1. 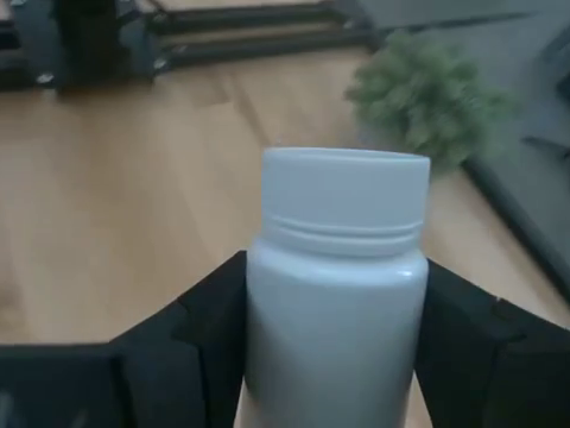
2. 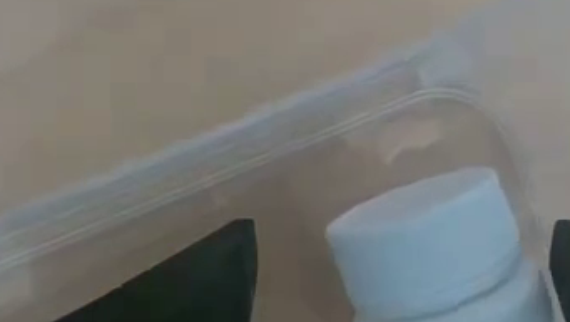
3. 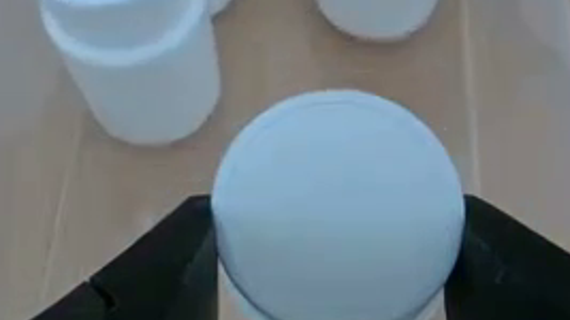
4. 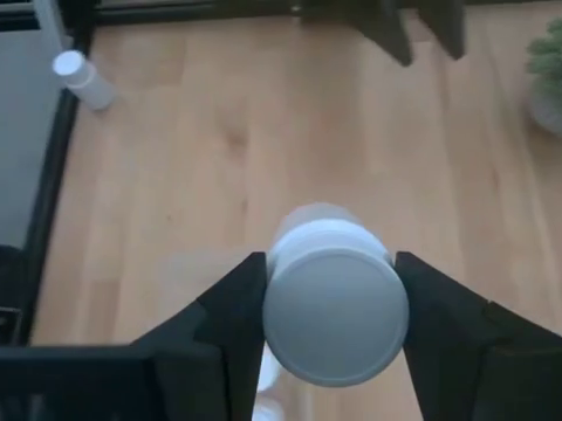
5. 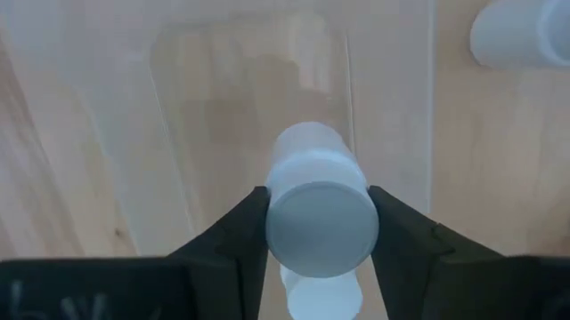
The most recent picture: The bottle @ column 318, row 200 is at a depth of 3.6 in.
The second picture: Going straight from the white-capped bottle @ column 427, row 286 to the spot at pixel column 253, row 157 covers 2.1 in.
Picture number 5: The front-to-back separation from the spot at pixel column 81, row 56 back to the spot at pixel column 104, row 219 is 1.3 in.
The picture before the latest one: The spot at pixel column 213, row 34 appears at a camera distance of 19.8 in.
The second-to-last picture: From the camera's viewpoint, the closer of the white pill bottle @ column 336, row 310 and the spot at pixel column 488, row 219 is the white pill bottle @ column 336, row 310.
